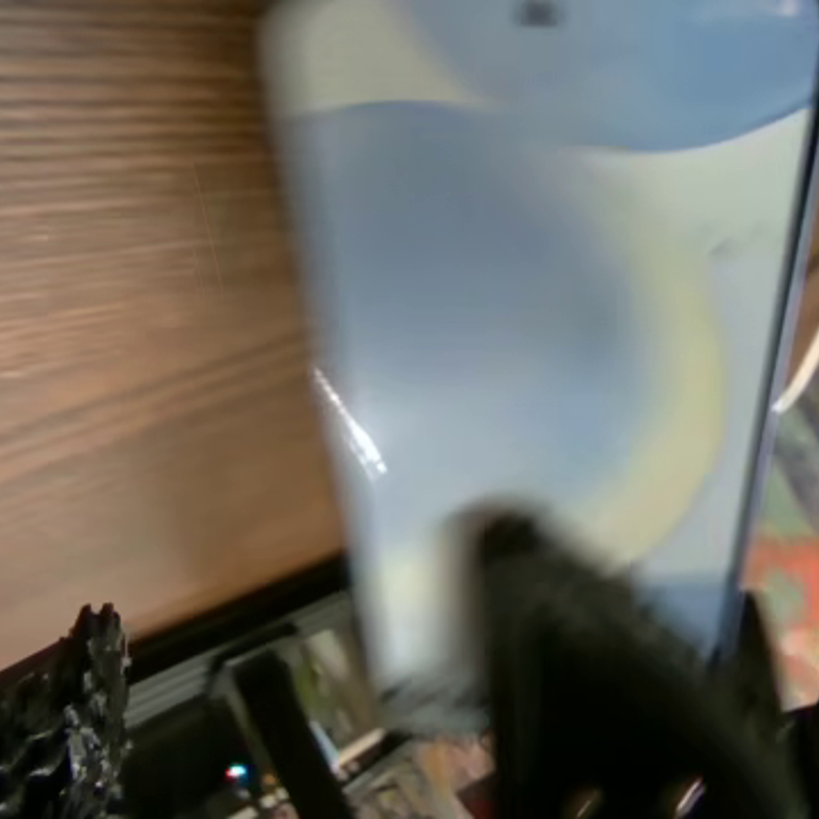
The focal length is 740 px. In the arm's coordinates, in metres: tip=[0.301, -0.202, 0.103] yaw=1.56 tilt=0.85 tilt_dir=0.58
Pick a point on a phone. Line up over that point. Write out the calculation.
Phone: pixel (553, 151)
Where the gripper would land: (155, 119)
Error right in the image ≈ 0.043 m
Error up in the image ≈ 0.025 m, after correcting for the viewing angle (in raw pixels, the point is below the landing spot)
Image right, in the arm's axes = (cos(yaw), sin(yaw)) = (cos(1.56), sin(1.56)) = (0.011, 1.000)
Image up, in the arm's axes = (-sin(yaw), cos(yaw)) = (-1.000, 0.011)
Move = error right × image right + error up × image up = 0.043 × (0.011, 1.000) + 0.025 × (-1.000, 0.011) = (-0.025, 0.043) m
New position = tip + move = (0.301, -0.202) + (-0.025, 0.043) = (0.276, -0.159) m
Distance to move = √((-0.025)² + 0.043²) = 0.050 m
Lined up before moving (within 0.02 m)? 0.050 ≥ 0.02, so no
